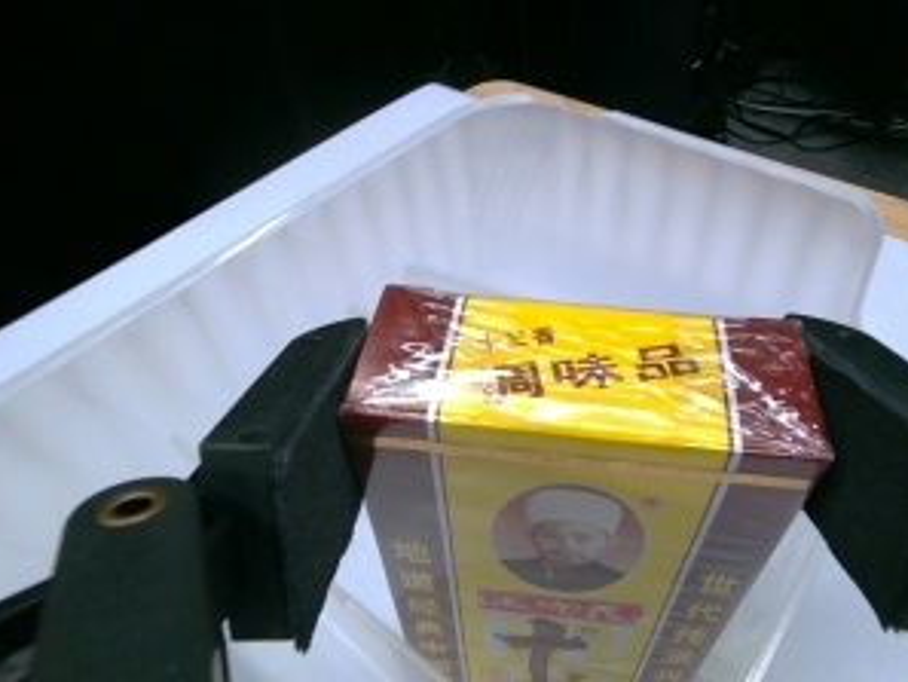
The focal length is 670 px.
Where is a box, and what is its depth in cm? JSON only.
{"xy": [588, 441], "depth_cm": 7.2}
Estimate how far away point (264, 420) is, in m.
0.069
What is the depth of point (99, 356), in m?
0.148
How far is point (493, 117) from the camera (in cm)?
22.5
